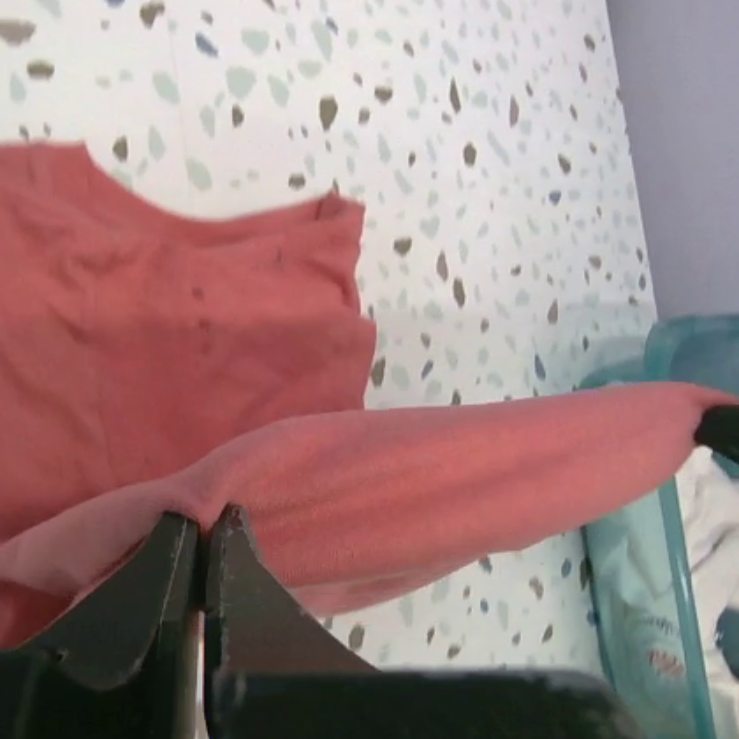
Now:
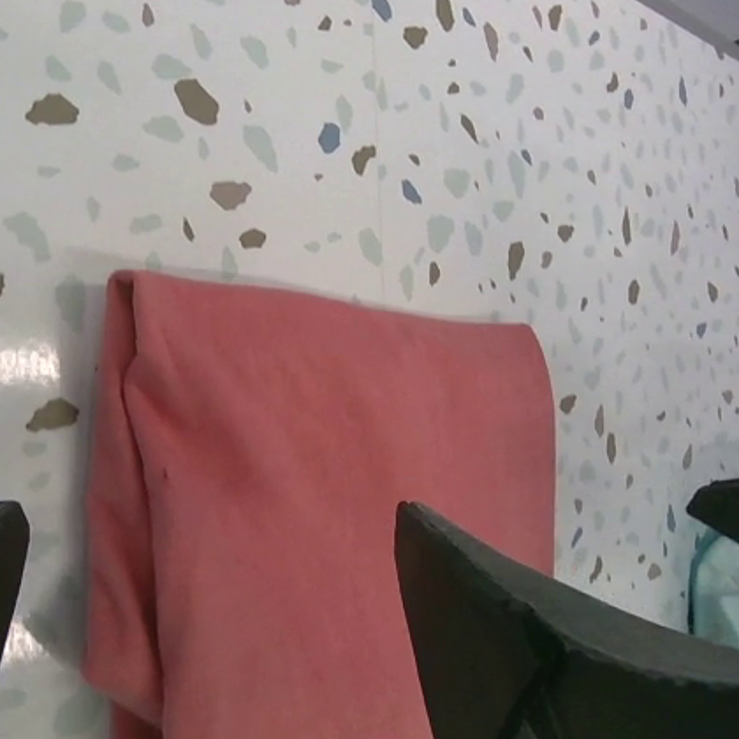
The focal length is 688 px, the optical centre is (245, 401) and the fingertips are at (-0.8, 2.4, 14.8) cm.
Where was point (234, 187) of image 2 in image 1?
[19, 25]
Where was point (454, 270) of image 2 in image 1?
[259, 116]
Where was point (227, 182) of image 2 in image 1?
[11, 19]
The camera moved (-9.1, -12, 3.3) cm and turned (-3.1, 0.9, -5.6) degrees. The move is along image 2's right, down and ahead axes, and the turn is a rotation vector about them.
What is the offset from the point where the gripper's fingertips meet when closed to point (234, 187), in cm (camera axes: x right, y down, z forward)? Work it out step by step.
Same point in image 1: (19, 25)
Lens distortion: small
With the camera's turn undone = (19, 25) rotated by (3.1, -0.9, 5.6) degrees = (40, -49)
Disparity in y = -49 - 187 = -236 px
Pixels from centre = -49 - 401 = -450 px
Depth = (focal length × move down - pixels from centre × move ahead) / disparity = (688 × (-12) - (-450) × 3.3) / (-236) = (-8256 - (-1485)) / (-236) = -6771 / (-236) = 28.7 cm
Right of the camera = (x - centre x) × depth / focal length = (234 - 245) × 28.7 / 688 = -0.5 cm
Down from the camera = (y - centre y) × depth / focal length = (187 - 401) × 28.7 / 688 = -8.9 cm
From the fingertips = (right, down, depth) - fingertips = (-0.5, -8.9, 28.7) - (-0.8, 2.4, 14.8) = (0.3, -11.3, 13.9) cm
Would the fingertips close on that exact spot? no
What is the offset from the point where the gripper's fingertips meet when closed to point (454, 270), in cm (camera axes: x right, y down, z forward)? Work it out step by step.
Same point in image 1: (259, 116)
Lens distortion: small
With the camera's turn undone = (259, 116) rotated by (3.1, -0.9, 5.6) degrees = (279, 74)
Disparity in y = 74 - 270 = -196 px
Pixels from centre = 74 - 401 = -327 px
Depth = (focal length × move down - pixels from centre × move ahead) / disparity = (688 × (-12) - (-327) × 3.3) / (-196) = (-8256 - (-1079.1)) / (-196) = -7176.9 / (-196) = 36.6 cm
Right of the camera = (x - centre x) × depth / focal length = (454 - 245) × 36.6 / 688 = 11.1 cm
Down from the camera = (y - centre y) × depth / focal length = (270 - 401) × 36.6 / 688 = -7.0 cm
From the fingertips = (right, down, depth) - fingertips = (11.1, -7.0, 36.6) - (-0.8, 2.4, 14.8) = (11.9, -9.4, 21.8) cm
Would the fingertips close on that exact spot? no
